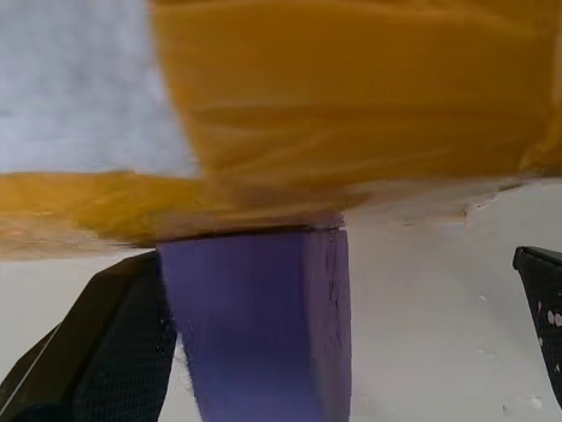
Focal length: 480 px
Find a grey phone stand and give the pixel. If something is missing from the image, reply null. null
Is a purple block visible? Yes.
